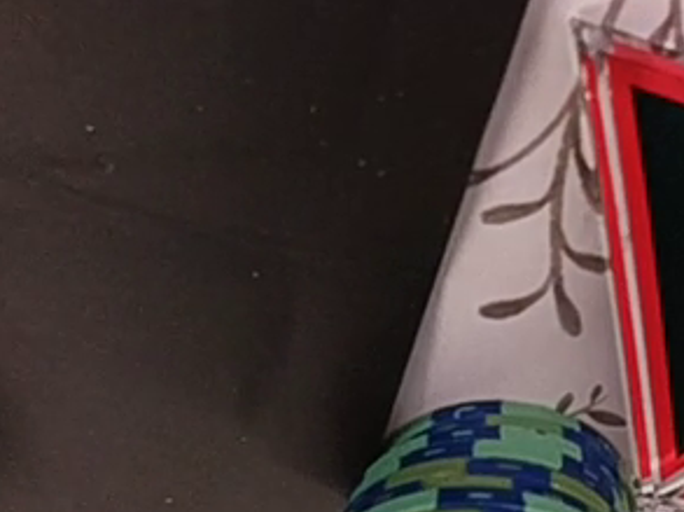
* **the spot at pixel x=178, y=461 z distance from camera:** 11.8 centimeters
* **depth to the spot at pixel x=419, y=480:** 9.2 centimeters
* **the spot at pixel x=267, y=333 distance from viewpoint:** 10.3 centimeters
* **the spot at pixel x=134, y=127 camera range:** 9.3 centimeters
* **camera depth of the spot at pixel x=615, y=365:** 9.9 centimeters
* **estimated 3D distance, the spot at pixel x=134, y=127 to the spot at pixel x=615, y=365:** 6.7 centimeters
